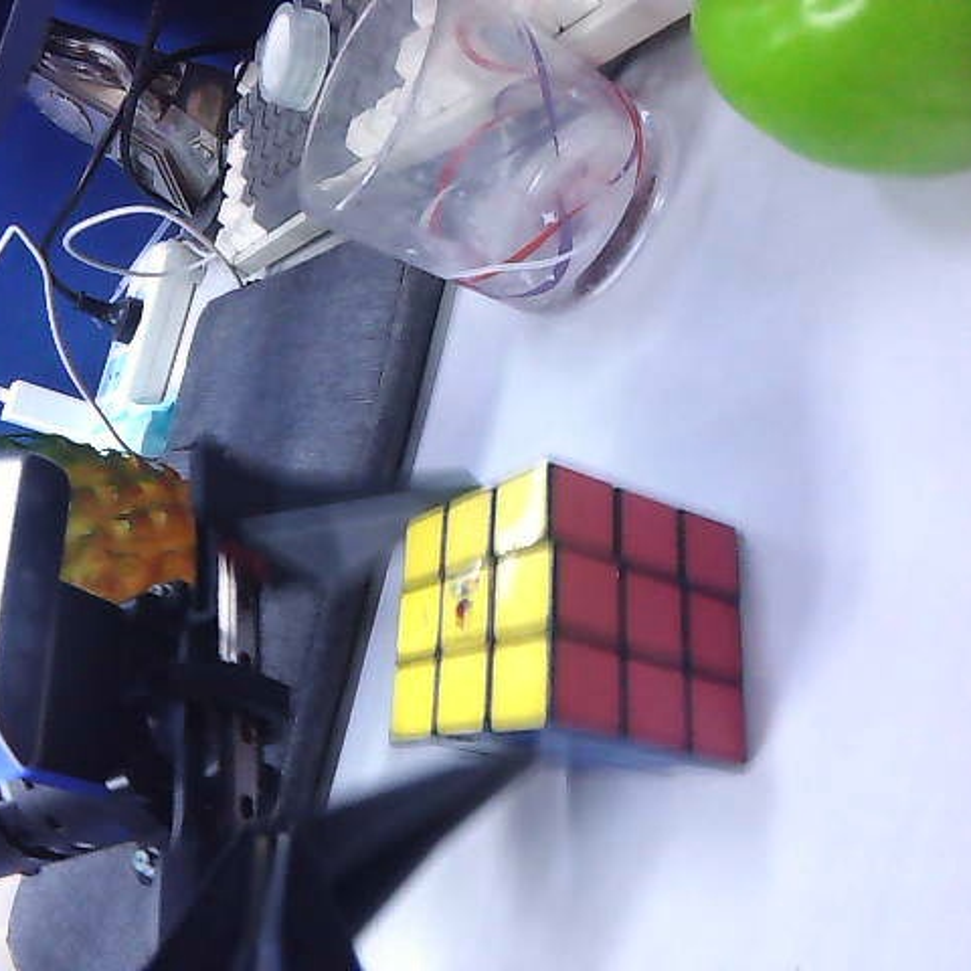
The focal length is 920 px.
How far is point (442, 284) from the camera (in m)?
0.384
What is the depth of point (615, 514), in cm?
20.8
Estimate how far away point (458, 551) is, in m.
0.226
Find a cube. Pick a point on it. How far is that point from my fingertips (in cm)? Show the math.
Where the fingertips would meet: at (271, 840), depth: about 9.6 cm
Cube: at (573, 615), depth: about 19.4 cm
Ahead = object depth - fingertip depth = 19.4 - 9.6 = 9.8 cm
Right of the fingertips: about 5.5 cm
Down from the fingertips: about -0.9 cm
Straight-line distance = sqrt(ahead^2 + right^2 + down^2) = sqrt(9.8^2 + 5.5^2 + (-0.9)^2) = 11.3 cm
